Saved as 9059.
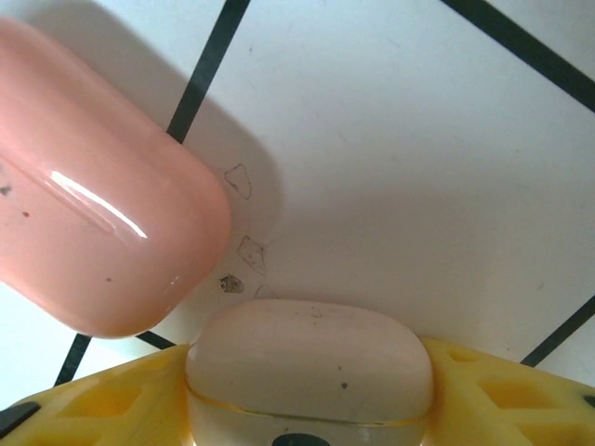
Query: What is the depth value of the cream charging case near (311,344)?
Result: Approximately 7.1 cm.
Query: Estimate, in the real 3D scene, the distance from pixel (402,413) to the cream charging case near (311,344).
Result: Estimated: 2.2 cm.
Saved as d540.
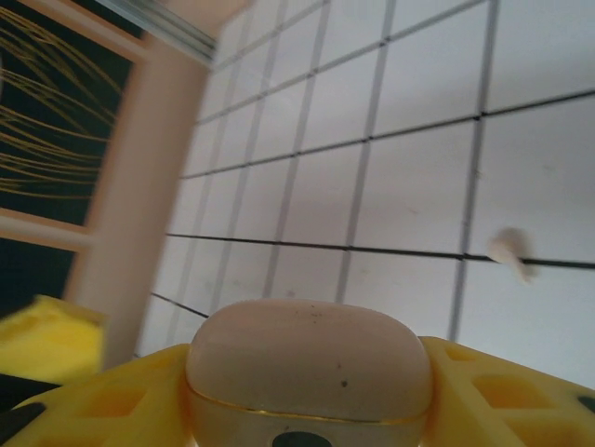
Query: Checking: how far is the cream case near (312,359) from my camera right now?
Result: 7.0 cm, roughly.
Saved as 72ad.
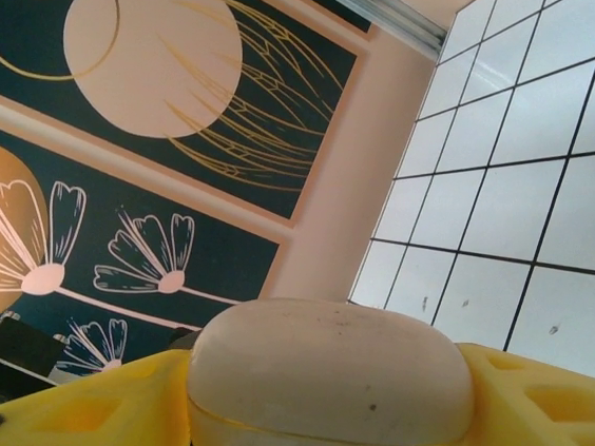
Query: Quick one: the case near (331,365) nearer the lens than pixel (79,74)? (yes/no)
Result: Yes
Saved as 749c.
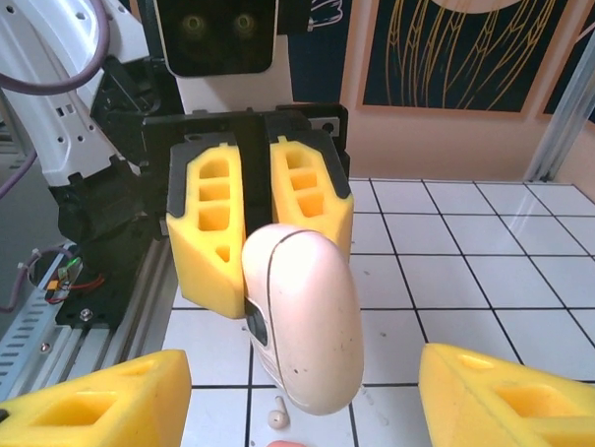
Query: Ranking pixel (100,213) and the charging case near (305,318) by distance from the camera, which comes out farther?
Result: Pixel (100,213), it's more distant.
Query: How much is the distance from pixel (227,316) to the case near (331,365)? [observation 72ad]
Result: 2.2 cm
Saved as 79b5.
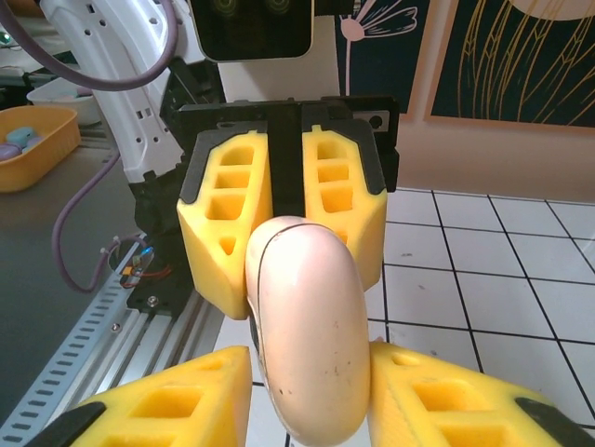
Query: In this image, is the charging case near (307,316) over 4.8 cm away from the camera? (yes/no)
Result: Yes
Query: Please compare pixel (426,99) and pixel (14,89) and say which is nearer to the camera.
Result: Pixel (426,99) is in front.
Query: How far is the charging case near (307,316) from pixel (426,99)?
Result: Best guess: 67.1 cm.
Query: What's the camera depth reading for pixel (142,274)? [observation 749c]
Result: Somewhere near 49.8 cm.
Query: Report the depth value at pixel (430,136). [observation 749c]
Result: About 76.2 cm.
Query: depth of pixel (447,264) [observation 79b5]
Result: 52.6 cm.
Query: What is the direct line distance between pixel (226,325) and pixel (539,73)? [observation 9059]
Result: Around 7.7 cm.
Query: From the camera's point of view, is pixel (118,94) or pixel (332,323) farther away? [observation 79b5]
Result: That's pixel (118,94).
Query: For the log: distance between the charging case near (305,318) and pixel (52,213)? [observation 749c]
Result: Around 62.5 cm.
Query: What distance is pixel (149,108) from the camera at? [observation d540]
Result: Its depth is about 67.9 cm.
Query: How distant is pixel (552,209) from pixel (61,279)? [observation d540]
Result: About 66.1 cm.
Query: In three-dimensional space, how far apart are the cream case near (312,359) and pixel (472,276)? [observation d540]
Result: The distance is about 19.6 cm.
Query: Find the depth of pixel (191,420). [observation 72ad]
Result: 7.9 cm or so.
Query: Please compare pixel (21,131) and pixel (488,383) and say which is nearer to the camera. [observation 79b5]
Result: Pixel (488,383) is nearer.
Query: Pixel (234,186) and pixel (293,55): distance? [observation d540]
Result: About 18.1 cm apart.
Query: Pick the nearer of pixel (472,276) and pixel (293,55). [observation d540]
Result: Pixel (472,276).
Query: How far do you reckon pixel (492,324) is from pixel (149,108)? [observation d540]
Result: Around 66.5 cm.
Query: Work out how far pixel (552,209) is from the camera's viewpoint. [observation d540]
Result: Depth: 20.9 cm.
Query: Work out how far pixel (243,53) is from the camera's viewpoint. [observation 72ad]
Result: That's 65.9 cm.
